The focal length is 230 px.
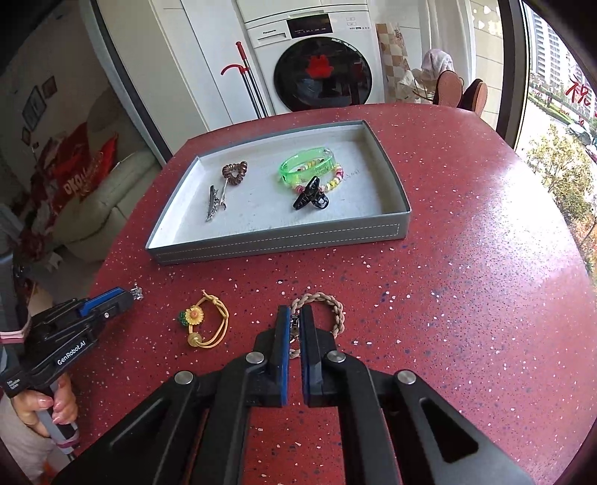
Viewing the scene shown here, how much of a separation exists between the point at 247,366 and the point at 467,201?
28.4cm

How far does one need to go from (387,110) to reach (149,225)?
1.690 feet

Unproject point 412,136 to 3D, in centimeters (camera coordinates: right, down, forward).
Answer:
(20.0, -19.7, 30.7)

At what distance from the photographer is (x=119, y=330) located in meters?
0.225

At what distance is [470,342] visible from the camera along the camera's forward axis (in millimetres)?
133

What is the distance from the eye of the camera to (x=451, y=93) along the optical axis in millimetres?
506

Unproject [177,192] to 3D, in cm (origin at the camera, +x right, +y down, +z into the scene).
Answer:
(-17.3, -9.5, 30.9)

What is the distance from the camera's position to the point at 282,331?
0.290 feet

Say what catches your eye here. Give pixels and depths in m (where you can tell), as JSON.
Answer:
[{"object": "tray", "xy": [280, 241], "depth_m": 0.214}, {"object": "braided bracelet", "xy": [328, 302]}]

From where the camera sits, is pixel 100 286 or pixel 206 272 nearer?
pixel 206 272

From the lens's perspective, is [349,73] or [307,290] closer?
[307,290]

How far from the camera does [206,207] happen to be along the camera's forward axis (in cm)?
30.7

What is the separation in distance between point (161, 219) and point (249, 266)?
0.492ft

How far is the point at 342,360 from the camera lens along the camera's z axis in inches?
2.73

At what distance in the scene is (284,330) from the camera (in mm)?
89

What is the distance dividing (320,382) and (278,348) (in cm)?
2.0

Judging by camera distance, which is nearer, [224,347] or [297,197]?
[224,347]

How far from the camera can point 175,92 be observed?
728 millimetres
